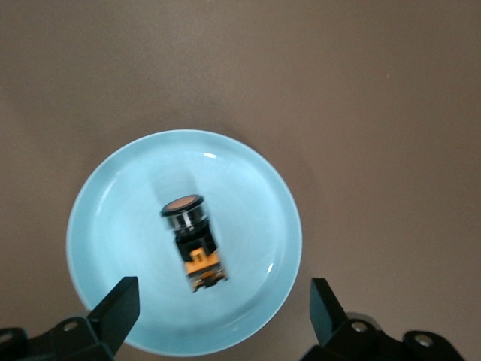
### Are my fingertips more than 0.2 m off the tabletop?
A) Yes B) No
B)

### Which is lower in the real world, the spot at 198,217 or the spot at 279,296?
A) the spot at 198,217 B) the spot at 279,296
B)

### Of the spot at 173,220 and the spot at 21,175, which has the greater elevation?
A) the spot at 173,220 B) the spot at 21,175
A)

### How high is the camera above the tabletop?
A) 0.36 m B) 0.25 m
B)

